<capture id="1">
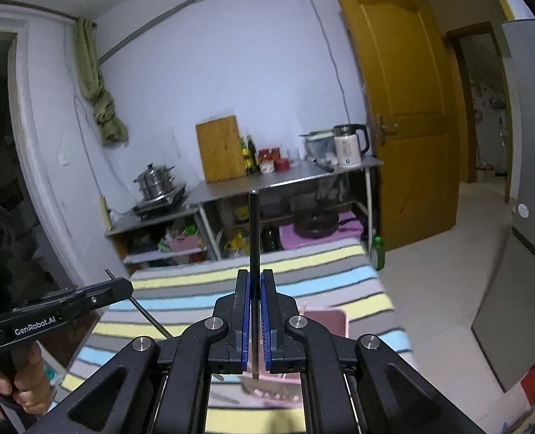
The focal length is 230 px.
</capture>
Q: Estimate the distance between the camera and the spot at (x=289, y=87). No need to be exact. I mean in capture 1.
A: 146 centimetres.
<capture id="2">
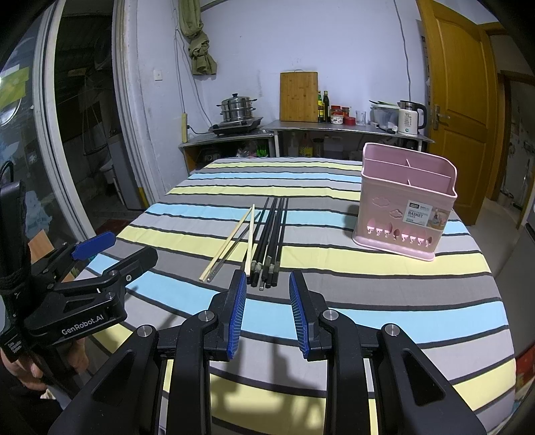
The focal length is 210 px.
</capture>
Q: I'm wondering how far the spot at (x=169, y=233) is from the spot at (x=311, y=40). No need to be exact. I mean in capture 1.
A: 170 centimetres.
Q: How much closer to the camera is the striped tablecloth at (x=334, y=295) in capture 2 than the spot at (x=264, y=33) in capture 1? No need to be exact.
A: 106 centimetres.
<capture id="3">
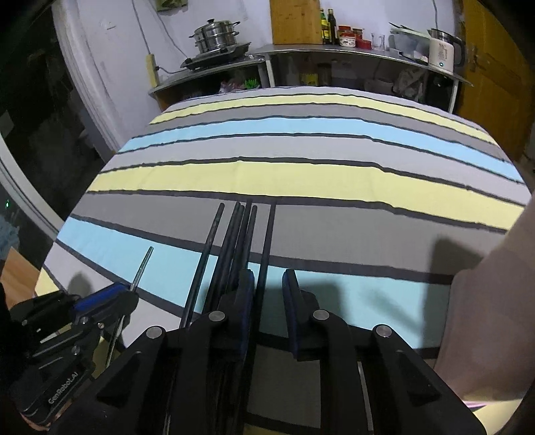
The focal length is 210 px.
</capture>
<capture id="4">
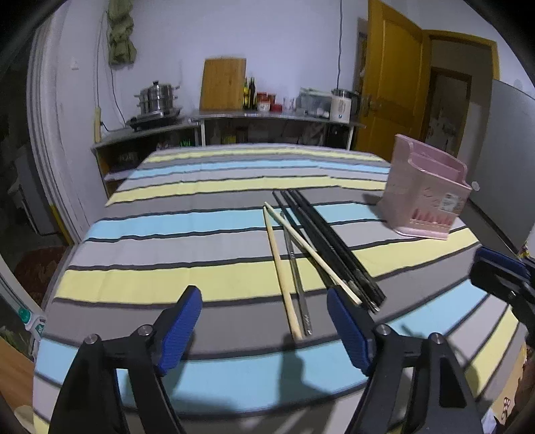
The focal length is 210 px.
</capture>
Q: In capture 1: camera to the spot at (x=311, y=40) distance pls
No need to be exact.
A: 130 centimetres.
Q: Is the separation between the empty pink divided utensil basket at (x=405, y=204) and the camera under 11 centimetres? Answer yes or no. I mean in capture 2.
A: No.
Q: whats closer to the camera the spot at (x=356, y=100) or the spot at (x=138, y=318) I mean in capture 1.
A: The spot at (x=138, y=318).
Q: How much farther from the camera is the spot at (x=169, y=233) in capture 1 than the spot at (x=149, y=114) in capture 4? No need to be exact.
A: 47 centimetres.
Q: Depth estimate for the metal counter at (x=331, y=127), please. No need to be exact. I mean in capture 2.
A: 121 centimetres.
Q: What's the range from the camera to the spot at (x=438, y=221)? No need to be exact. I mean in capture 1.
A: 153 centimetres.
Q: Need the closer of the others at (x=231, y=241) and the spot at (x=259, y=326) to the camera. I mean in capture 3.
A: The spot at (x=259, y=326).
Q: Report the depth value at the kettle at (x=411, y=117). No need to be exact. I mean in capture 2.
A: 93 centimetres.
